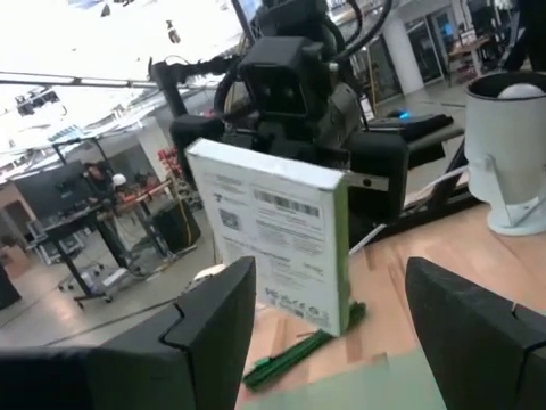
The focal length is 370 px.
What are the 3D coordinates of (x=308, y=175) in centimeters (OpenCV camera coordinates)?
(1.6, -1.3, 16.2)

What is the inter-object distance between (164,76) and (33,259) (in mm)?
5002

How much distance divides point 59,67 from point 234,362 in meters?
4.71

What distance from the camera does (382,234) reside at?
626 mm

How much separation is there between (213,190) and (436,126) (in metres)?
0.87

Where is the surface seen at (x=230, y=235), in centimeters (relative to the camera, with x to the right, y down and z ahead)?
(-2.4, 1.7, 21.6)

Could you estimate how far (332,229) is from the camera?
16.8 cm

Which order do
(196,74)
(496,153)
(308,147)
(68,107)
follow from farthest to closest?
(68,107), (196,74), (496,153), (308,147)

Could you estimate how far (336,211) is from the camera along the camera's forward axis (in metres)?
0.16

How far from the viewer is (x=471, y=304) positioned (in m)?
0.07

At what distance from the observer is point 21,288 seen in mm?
4968

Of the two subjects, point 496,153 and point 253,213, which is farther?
point 496,153

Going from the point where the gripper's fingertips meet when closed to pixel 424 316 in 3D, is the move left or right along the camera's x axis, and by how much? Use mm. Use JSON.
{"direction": "right", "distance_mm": 20}

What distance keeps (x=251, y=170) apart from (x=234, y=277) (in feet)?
0.30

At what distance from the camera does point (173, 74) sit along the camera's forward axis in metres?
1.09

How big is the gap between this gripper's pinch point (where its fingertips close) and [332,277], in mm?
85

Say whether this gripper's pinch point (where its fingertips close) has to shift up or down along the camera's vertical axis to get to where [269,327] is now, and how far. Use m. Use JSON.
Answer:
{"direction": "down", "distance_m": 0.155}

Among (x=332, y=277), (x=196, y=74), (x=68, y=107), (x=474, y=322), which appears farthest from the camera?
(x=68, y=107)

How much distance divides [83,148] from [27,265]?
178.9cm

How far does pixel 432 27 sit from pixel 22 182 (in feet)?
15.09

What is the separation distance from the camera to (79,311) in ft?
12.87

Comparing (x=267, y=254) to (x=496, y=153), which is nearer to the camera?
(x=267, y=254)

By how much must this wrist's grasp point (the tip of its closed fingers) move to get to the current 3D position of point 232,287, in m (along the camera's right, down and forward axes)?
(-0.027, -0.002, -0.025)

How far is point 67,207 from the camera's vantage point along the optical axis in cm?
373.8

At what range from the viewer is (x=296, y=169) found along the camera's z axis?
167 millimetres

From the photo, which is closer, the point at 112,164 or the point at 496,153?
the point at 496,153

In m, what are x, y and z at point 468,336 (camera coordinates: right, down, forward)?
(0.040, 0.027, 0.071)
